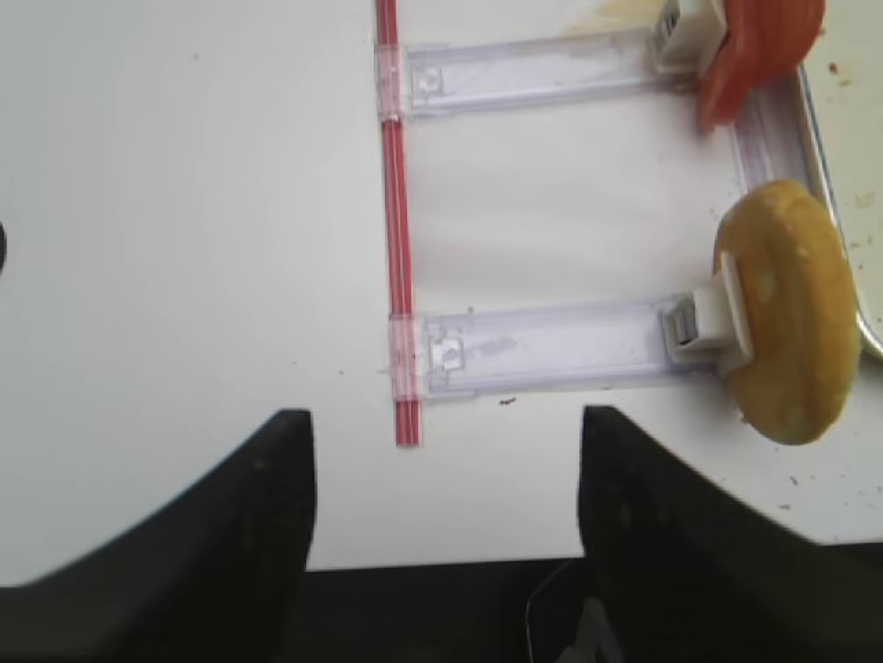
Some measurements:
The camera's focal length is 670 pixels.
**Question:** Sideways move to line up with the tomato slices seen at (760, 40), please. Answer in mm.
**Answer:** right 130 mm

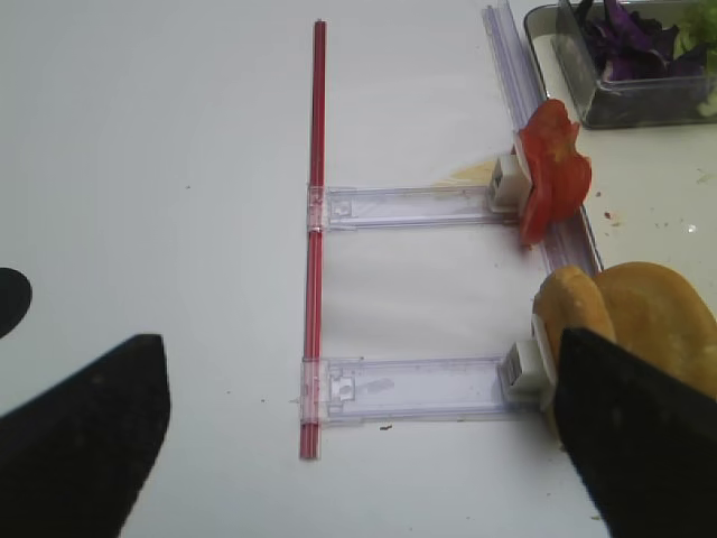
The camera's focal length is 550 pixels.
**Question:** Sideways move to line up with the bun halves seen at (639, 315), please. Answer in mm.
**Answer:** right 141 mm

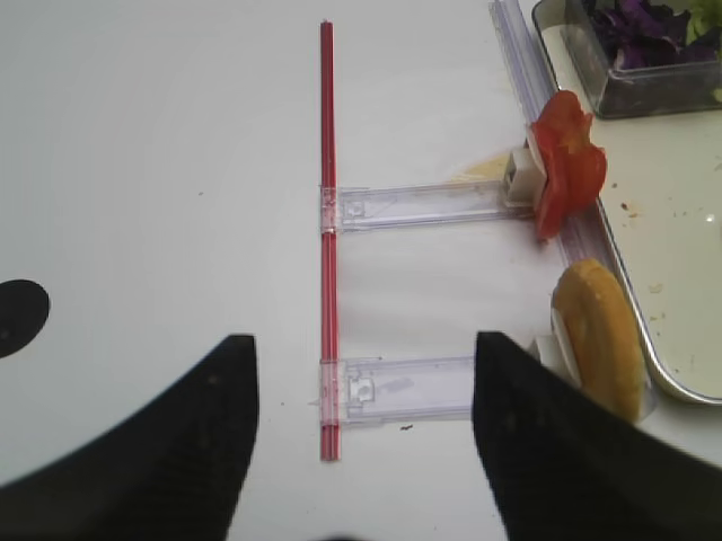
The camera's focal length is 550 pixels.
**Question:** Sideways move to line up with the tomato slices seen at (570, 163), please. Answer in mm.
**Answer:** right 135 mm

